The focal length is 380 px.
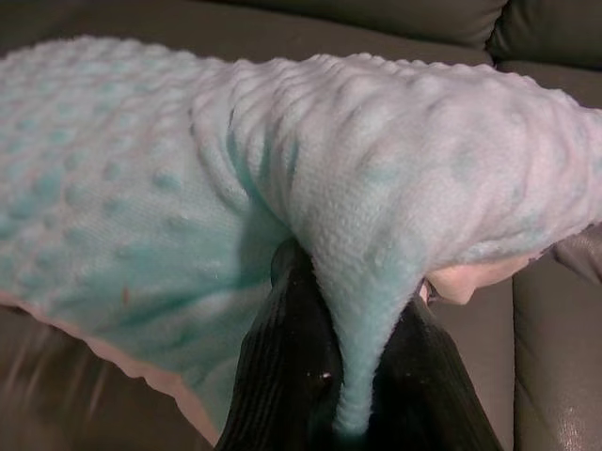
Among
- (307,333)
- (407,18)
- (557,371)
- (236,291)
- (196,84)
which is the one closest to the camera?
(307,333)

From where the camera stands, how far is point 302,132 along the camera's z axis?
0.088 meters

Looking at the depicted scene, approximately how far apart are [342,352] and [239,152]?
0.215 ft

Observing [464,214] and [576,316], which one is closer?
[464,214]

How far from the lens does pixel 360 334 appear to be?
0.203 feet

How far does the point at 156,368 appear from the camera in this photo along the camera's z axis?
11.6cm

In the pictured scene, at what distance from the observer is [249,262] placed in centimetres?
11.0

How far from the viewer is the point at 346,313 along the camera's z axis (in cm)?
6.3

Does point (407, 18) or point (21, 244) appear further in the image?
point (407, 18)

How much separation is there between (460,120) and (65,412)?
0.296 m

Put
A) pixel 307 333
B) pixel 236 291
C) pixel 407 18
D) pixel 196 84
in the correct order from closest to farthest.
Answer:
pixel 307 333, pixel 236 291, pixel 196 84, pixel 407 18

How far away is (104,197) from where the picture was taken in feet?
0.372

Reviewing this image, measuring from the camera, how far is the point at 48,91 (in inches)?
5.66

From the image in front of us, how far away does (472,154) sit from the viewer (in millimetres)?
76

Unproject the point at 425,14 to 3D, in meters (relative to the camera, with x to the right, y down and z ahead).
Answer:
(0.160, -0.269, 0.480)

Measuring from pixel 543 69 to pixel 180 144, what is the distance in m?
0.525

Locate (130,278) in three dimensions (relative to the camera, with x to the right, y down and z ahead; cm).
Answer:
(-5.0, 1.6, 11.1)

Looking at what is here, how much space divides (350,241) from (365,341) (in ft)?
0.054

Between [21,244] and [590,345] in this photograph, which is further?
[590,345]

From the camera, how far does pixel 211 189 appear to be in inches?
4.34

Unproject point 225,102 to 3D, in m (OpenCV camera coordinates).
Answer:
(-0.024, -0.039, 0.122)

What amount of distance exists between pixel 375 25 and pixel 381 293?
52.3 centimetres

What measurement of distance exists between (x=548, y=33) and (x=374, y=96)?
51.2 cm
